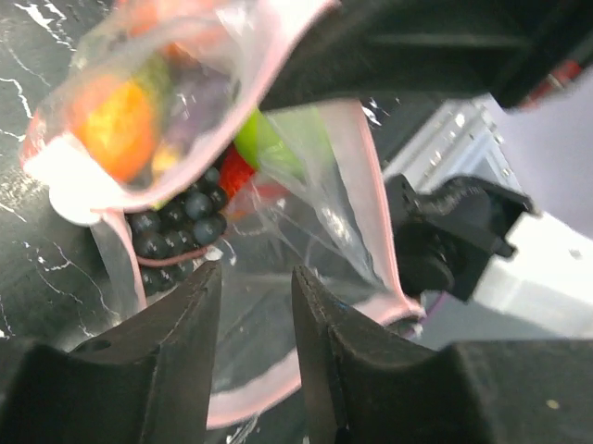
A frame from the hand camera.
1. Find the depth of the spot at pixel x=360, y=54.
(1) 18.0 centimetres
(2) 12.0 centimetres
(2)
